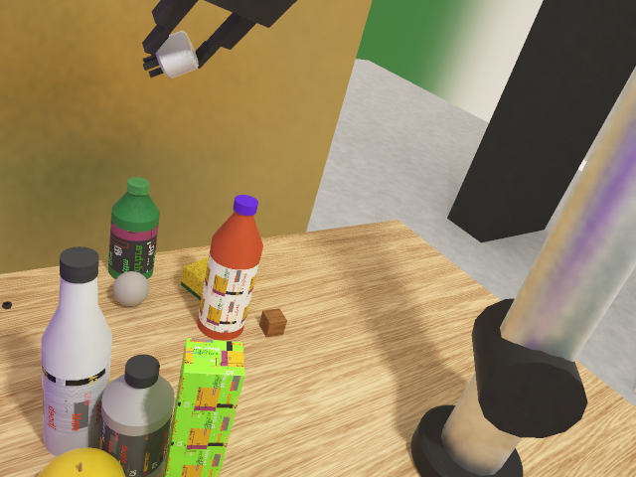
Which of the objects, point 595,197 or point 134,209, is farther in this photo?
point 134,209

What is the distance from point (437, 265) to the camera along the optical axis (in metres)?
1.054

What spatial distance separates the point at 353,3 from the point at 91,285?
97.0cm

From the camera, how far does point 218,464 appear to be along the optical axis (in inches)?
18.23

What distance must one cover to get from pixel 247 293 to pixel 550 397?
1.255ft

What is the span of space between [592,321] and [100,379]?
1.526 feet

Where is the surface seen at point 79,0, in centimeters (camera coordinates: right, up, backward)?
(-40.0, 40.0, -85.9)

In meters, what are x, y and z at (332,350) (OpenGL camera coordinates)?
(0.021, -0.165, -0.756)

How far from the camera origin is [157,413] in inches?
18.58

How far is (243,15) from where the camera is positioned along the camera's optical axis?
42.6 cm

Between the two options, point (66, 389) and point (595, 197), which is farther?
point (66, 389)

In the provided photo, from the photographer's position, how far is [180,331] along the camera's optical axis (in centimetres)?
71.0

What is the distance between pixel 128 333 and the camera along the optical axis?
26.87 inches

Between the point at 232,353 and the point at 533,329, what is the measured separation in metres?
0.289

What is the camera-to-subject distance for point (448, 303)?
0.944m

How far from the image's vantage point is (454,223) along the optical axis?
290.1 centimetres

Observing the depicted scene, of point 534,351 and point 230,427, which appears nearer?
point 230,427
